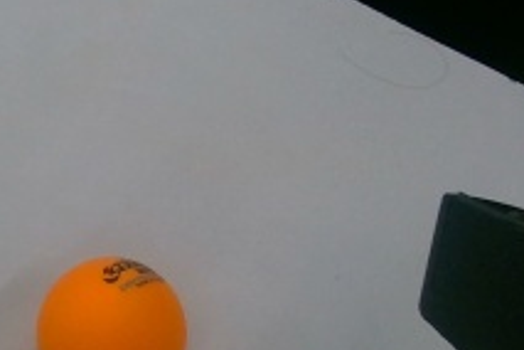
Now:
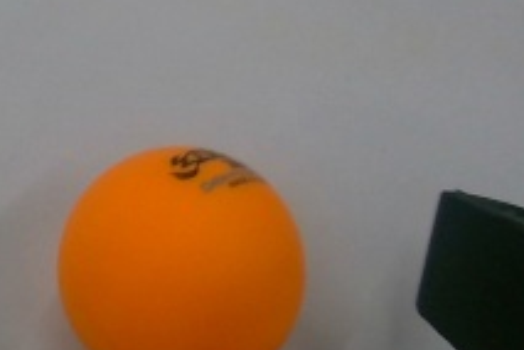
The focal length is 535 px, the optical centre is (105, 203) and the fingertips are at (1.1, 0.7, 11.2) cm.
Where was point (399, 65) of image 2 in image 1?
[273, 181]
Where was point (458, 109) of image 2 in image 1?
[312, 212]
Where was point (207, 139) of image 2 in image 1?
[132, 247]
